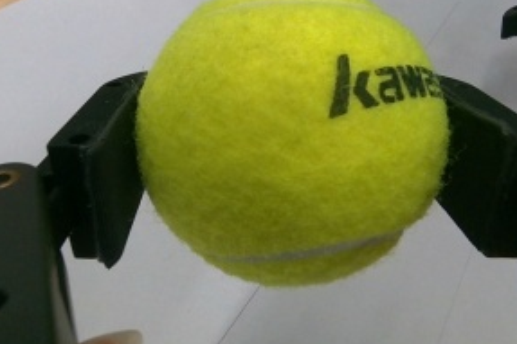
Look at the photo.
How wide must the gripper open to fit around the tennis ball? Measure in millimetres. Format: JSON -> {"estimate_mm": 61}
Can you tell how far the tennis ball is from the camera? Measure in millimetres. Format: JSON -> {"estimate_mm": 68}
